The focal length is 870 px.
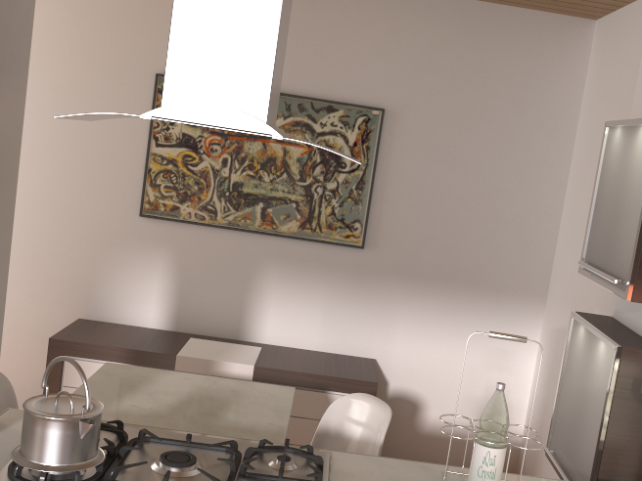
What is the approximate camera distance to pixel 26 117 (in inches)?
195

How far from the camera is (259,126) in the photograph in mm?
2060

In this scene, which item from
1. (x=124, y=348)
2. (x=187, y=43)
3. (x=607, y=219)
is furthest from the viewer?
(x=124, y=348)

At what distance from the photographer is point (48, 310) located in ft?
16.6

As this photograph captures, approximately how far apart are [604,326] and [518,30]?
7.44 feet

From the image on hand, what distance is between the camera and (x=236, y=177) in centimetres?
494

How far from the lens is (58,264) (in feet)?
16.5

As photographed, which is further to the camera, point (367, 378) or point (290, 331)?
point (290, 331)

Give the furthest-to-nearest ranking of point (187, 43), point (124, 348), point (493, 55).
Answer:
1. point (493, 55)
2. point (124, 348)
3. point (187, 43)

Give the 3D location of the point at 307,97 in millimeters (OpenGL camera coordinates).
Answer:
(-71, 799, -4872)

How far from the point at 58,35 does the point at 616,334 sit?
3.45 m

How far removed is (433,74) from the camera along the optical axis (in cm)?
485

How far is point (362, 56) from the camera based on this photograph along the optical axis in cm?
486

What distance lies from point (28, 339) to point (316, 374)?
5.73ft

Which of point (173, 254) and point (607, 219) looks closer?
point (607, 219)

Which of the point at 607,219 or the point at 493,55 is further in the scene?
the point at 493,55

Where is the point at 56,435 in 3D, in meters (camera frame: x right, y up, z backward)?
(-0.62, -0.46, -2.09)

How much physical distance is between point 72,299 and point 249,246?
3.43 ft

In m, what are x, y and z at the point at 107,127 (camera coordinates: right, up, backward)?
(-1.18, 0.63, -4.95)

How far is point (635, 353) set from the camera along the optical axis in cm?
276

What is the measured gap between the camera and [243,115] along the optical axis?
81.0 inches

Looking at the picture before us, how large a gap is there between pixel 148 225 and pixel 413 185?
4.98ft

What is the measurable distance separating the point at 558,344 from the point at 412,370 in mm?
894
